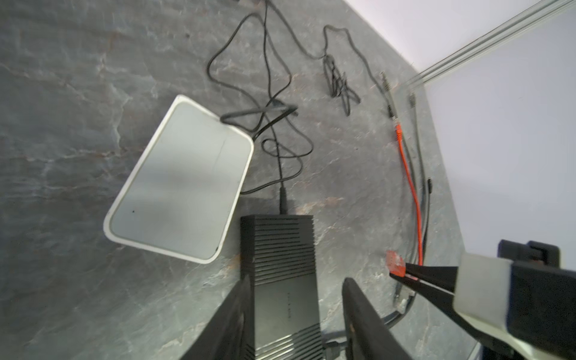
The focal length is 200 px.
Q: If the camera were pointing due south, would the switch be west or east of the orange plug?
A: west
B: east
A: B: east
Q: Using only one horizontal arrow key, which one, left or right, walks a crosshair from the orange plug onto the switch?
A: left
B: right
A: A: left
